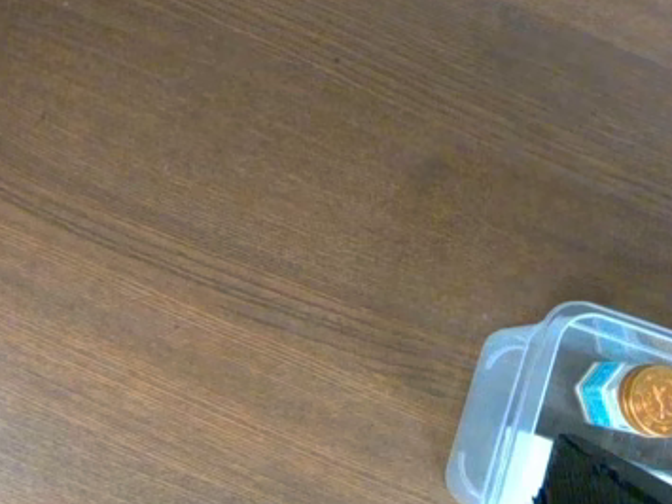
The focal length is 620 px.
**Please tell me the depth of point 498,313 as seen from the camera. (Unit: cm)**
Around 41.9 centimetres.

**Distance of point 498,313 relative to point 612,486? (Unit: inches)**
Somewhere around 13.5 inches.

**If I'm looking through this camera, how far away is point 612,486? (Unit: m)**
It's 0.084 metres away.

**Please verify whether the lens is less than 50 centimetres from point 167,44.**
yes

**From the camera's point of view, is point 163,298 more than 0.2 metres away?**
yes

